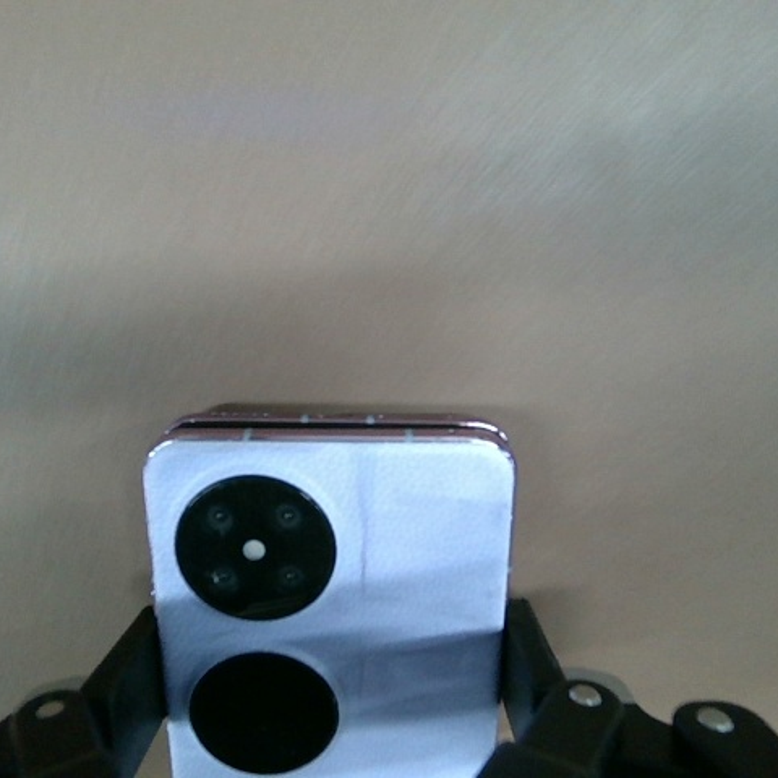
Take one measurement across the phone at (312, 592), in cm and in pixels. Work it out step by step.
Real size ~ 7.1 cm
Endpoints: (156, 592), (506, 592)
Apparent size = 506 - 156 = 350 px
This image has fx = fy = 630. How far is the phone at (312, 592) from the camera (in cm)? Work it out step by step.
Distance from the camera = focal length * real size / apparent size = 630 * 7.1 / 350 = 12.8 cm
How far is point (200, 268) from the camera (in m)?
0.130
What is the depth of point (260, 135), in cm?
12.5
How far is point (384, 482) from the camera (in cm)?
12.1
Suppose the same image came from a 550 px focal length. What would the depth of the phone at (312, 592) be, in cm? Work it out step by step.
Distance from the camera = focal length * real size / apparent size = 550 * 7.1 / 350 = 11.2 cm
